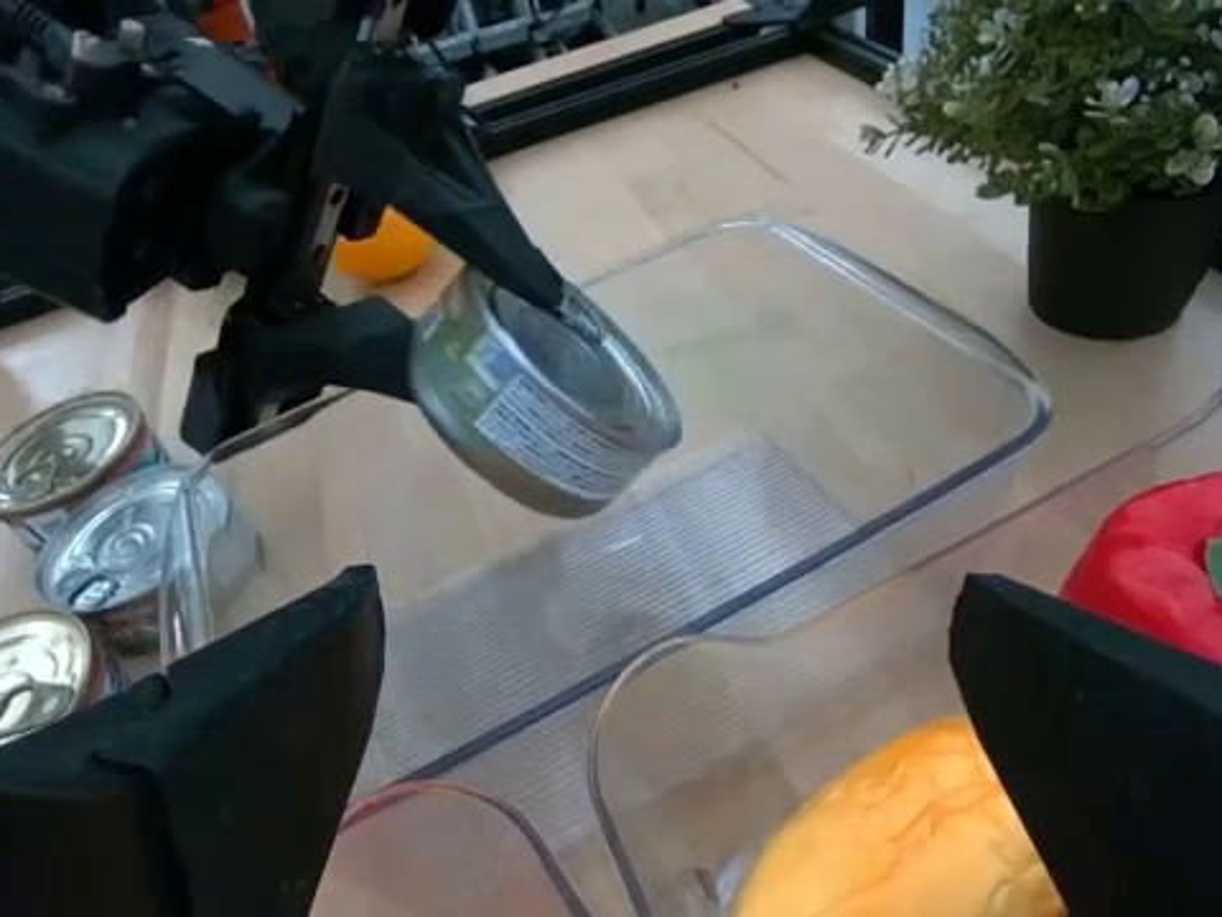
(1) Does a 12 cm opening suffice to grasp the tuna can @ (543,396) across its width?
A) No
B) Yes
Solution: B
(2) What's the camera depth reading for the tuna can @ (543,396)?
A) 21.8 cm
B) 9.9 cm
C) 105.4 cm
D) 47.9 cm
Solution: A
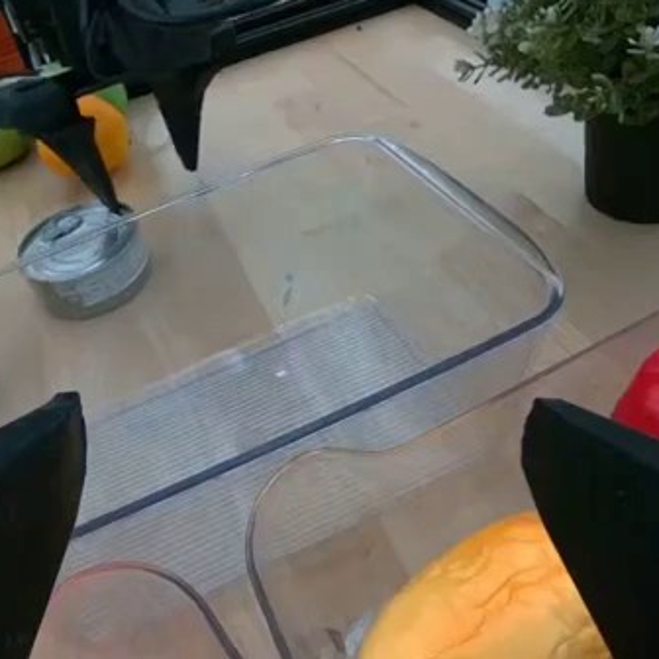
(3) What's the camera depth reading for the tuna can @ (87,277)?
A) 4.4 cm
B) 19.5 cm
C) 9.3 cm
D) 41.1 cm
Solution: D
